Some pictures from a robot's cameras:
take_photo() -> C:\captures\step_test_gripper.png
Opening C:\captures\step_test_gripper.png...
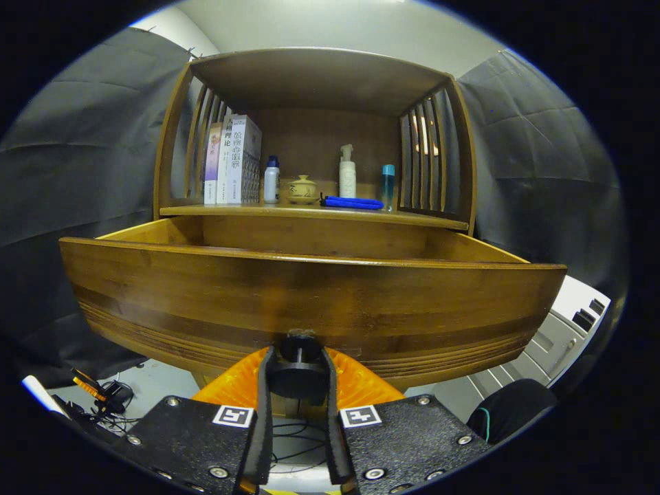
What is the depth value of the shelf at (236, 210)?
It's 30.7 centimeters away.
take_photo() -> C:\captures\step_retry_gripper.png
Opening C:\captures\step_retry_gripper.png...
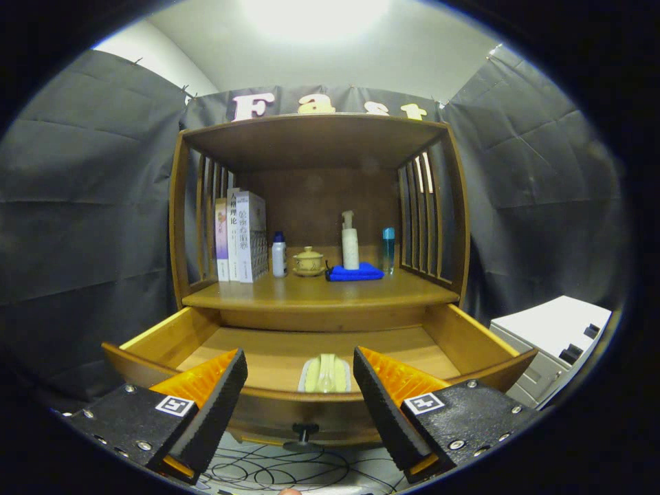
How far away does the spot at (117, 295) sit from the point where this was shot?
58.9 centimeters.
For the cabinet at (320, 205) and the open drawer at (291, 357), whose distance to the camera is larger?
It's the cabinet.
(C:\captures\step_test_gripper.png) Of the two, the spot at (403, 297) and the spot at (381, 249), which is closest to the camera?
The spot at (403, 297) is closer.
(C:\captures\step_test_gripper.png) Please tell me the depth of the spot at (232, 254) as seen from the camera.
About 12.8 centimeters from the camera.
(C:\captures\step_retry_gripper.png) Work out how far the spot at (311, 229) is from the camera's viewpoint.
It's roughly 70.2 centimeters from the lens.
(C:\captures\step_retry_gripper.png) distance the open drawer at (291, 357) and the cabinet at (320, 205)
Around 50.9 centimeters.
